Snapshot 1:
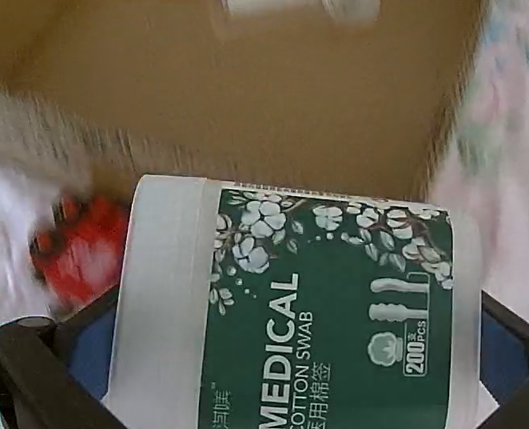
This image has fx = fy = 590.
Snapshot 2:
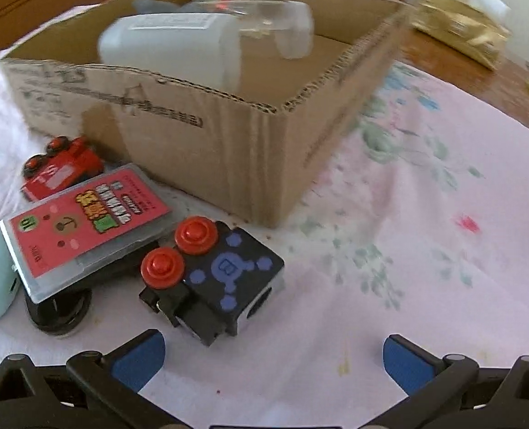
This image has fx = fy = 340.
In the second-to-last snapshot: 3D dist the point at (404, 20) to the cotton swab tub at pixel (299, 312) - 0.283 m
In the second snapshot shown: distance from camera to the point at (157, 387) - 0.131 m
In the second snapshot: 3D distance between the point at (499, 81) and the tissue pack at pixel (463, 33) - 0.079 m
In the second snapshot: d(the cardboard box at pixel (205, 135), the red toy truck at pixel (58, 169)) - 0.102 m
